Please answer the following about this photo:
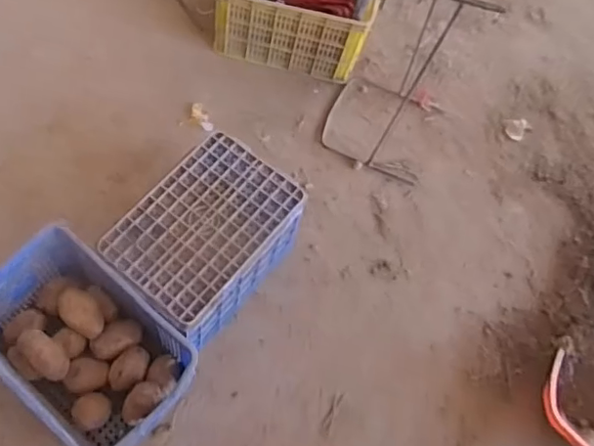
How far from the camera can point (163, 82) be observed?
1987 mm

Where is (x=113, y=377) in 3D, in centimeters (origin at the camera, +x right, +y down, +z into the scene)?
(-47.9, 40.4, 136.7)

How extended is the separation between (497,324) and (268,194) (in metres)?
0.823

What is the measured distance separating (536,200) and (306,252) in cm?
81.9

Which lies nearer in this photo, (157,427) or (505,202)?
(157,427)

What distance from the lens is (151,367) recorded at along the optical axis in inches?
56.40

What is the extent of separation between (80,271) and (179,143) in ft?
1.826

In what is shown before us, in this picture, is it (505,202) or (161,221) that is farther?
(505,202)

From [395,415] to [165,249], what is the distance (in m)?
0.788

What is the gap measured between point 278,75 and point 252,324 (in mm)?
941

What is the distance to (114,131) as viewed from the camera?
71.59 inches

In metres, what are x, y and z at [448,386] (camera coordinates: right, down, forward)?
(0.417, 0.463, 1.633)

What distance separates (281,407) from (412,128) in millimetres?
1043

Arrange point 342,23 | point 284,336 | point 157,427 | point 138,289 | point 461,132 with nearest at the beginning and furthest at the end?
point 138,289 → point 157,427 → point 284,336 → point 342,23 → point 461,132

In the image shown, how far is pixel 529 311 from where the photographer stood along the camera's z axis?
5.861 feet

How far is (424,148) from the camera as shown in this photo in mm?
1958

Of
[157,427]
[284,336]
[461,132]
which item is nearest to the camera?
[157,427]

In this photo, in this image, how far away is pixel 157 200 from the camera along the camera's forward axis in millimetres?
1393

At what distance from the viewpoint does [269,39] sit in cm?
188.9

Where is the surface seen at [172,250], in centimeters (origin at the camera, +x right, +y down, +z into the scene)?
(-31.4, 7.0, 133.8)

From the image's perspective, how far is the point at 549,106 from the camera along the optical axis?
2174 mm

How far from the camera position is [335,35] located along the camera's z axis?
1820mm

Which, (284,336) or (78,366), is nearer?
(78,366)
